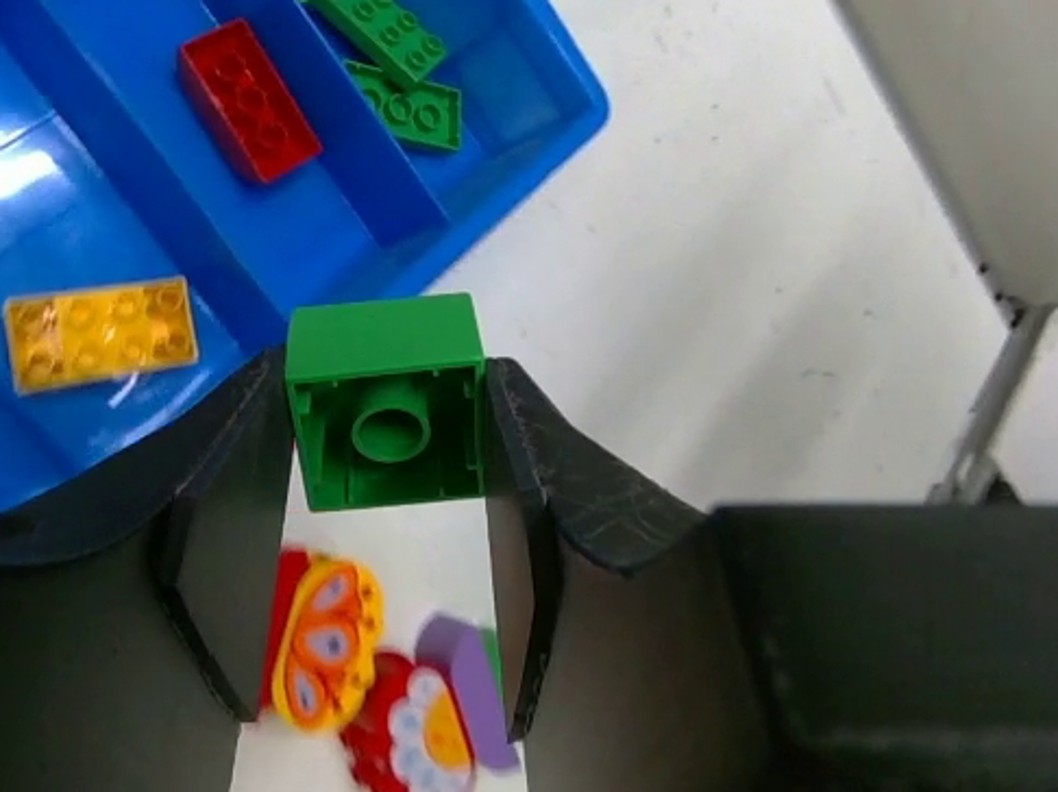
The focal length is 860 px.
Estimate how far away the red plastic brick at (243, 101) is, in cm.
34.7
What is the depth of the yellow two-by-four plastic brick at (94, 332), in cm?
29.8
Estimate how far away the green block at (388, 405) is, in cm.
15.2
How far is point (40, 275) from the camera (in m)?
0.32
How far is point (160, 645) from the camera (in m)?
0.07
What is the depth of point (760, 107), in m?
0.56
